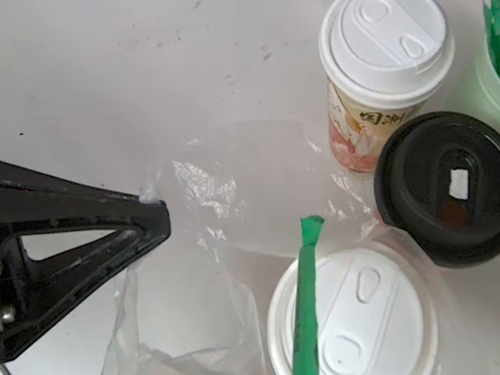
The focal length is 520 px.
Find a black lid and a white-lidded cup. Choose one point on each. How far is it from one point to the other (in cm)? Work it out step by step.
Black lid: pixel (465, 228), depth: about 28.4 cm
White-lidded cup: pixel (383, 32), depth: about 33.1 cm
Difference across the image: about 11.6 cm
Depth difference = 33.1 - 28.4 = 4.7 cm
Distance = sqrt(difference across the image^2 + depth difference^2) = sqrt(11.6^2 + 4.7^2) = 12.5 cm
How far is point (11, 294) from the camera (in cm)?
20.2
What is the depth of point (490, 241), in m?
0.29
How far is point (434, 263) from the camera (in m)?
0.29
